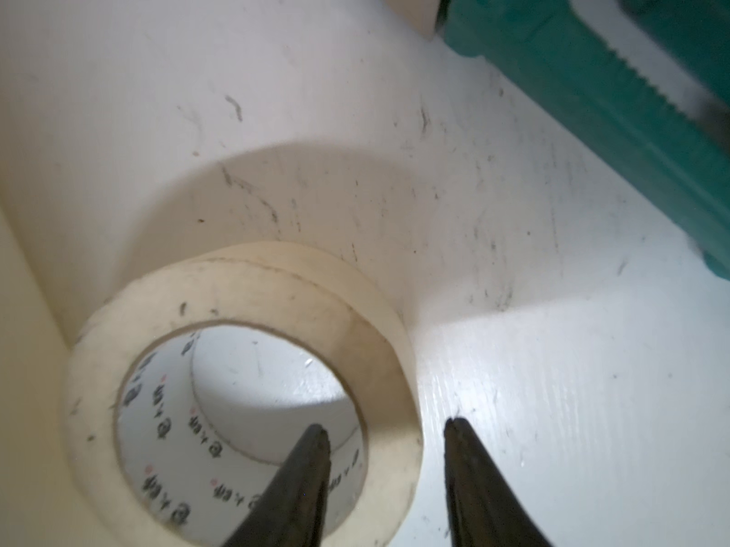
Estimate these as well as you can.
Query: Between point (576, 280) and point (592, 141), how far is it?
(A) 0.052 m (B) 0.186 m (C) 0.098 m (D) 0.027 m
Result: A
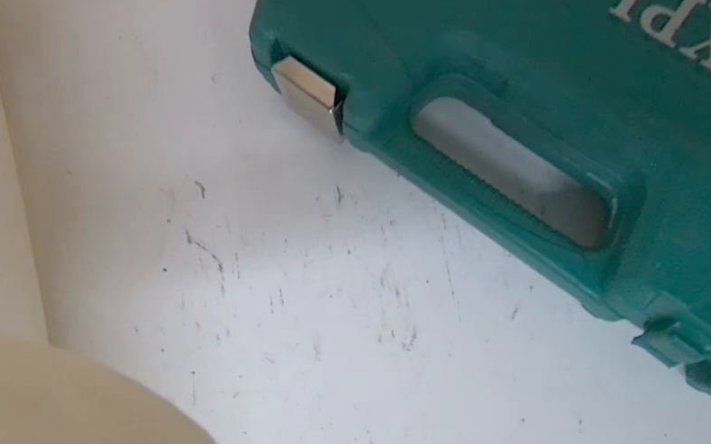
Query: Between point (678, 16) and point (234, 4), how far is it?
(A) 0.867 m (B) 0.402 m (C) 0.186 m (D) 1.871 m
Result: C
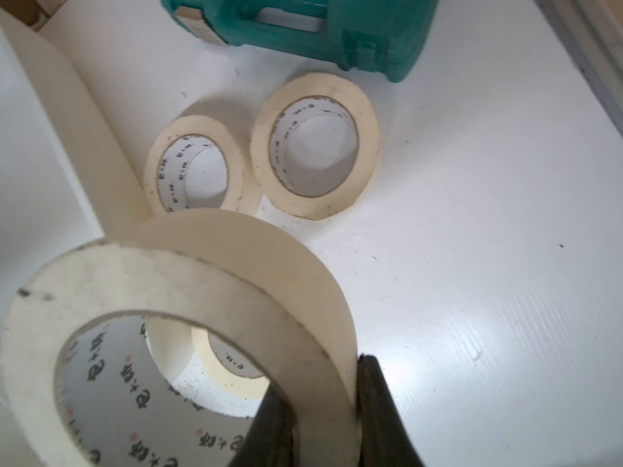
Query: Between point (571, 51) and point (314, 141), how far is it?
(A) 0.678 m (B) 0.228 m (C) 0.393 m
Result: B
